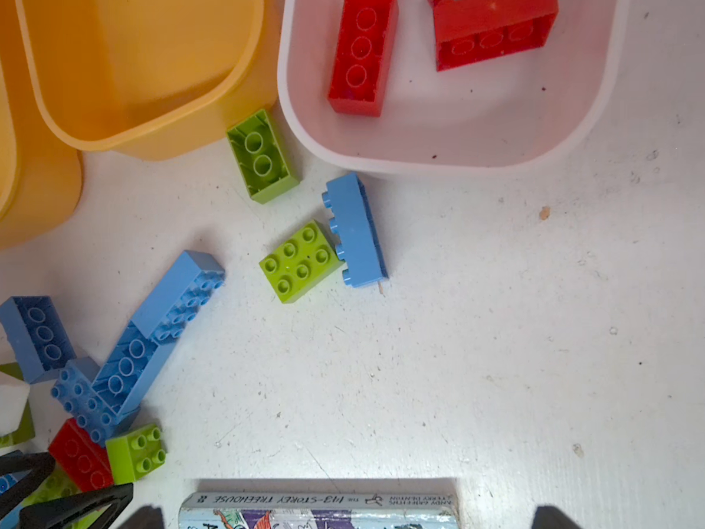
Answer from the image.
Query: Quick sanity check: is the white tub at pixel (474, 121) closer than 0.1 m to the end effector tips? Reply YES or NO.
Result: NO
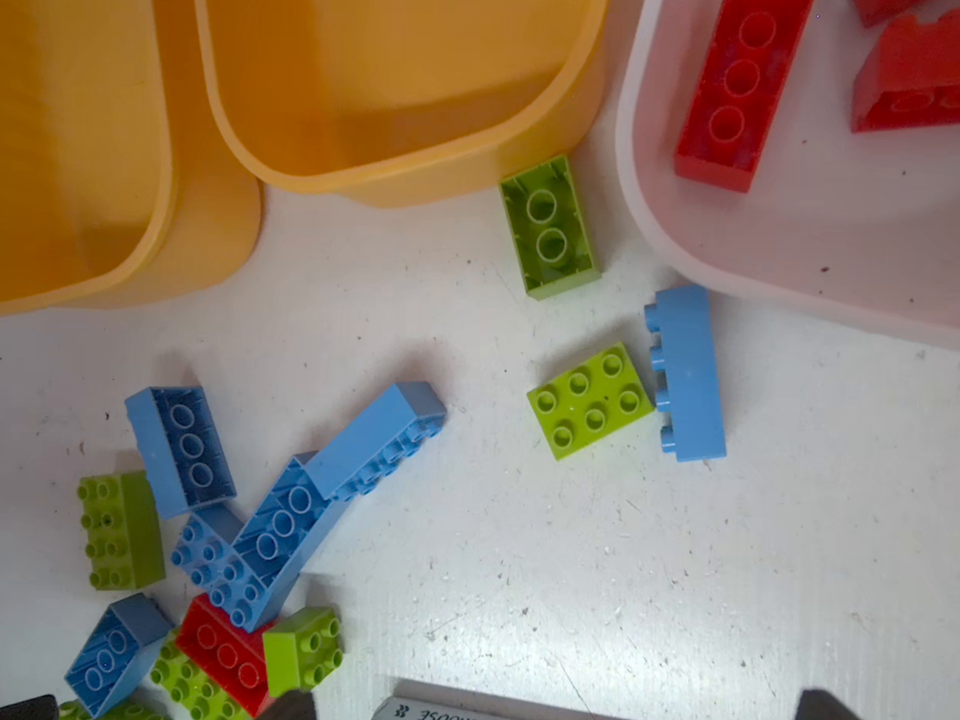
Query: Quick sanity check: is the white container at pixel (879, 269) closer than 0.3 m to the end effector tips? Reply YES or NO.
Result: YES
